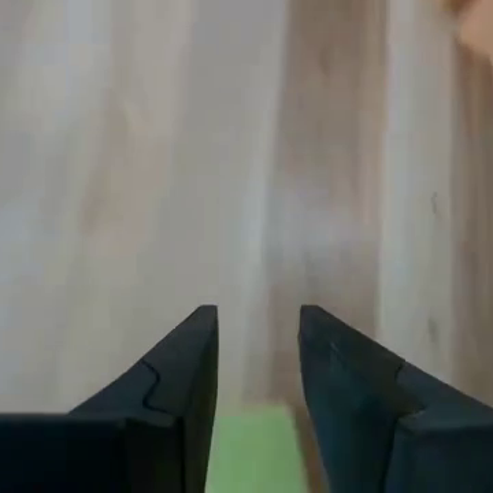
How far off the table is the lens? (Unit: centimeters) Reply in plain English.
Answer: It's 15.3 cm up.
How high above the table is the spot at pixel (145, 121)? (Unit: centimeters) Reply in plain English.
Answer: It's 0.0 cm up.
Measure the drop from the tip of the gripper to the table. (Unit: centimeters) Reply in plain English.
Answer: I'd estimate 4.2 cm.
